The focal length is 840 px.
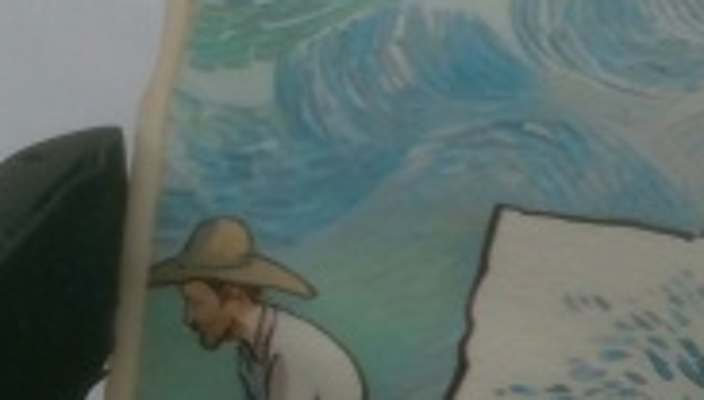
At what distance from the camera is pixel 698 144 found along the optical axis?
0.08 metres

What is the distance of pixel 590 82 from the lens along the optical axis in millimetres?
78

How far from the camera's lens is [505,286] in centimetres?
7.6

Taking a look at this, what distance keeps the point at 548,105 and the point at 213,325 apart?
37 mm

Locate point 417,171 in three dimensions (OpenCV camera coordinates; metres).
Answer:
(0.006, -0.003, 0.078)

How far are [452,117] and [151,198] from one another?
3.0cm

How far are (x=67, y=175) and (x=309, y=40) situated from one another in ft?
0.08

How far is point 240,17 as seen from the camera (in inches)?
3.23

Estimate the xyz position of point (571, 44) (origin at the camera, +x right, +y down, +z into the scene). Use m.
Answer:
(0.021, -0.015, 0.079)

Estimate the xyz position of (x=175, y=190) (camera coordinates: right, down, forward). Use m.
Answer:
(-0.017, -0.001, 0.081)

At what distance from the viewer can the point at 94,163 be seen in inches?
3.20

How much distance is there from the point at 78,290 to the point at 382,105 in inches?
1.29

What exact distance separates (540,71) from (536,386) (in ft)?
0.10

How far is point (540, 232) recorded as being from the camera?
7.7 centimetres

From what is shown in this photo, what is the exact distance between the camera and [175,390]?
0.08 metres

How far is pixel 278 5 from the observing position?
82mm

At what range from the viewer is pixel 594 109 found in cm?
7.8

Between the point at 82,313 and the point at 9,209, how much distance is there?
0.043 ft
